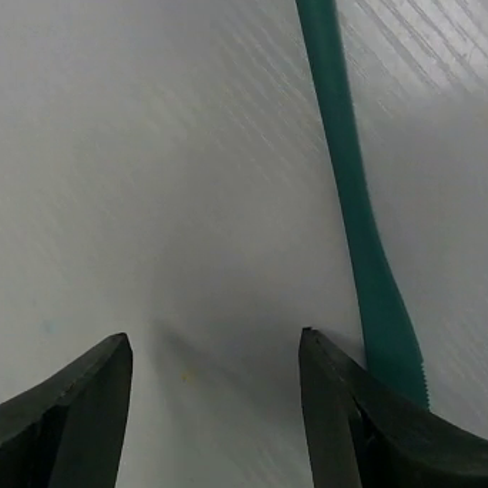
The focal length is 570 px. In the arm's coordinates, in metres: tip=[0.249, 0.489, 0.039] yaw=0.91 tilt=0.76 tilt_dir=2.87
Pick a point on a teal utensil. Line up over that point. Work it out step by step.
Teal utensil: pixel (340, 137)
Going straight down, the gripper lands at: (227, 332)
Offset right in the picture ≈ 0.031 m
Offset up in the picture ≈ 0.052 m
Picture right, in the arm's axes = (cos(yaw), sin(yaw)) = (cos(0.91), sin(0.91)) = (0.614, 0.790)
Picture up, in the arm's axes = (-sin(yaw), cos(yaw)) = (-0.790, 0.614)
Move = offset right × picture right + offset up × picture up = 0.031 × (0.614, 0.790) + 0.052 × (-0.790, 0.614) = (-0.022, 0.056) m
Target = tip + move = (0.249, 0.489) + (-0.022, 0.056) = (0.227, 0.545) m
Distance to move = √((-0.022)² + 0.056²) = 0.060 m
Lined up already (within 0.02 m)? 0.060 ≥ 0.02, so no
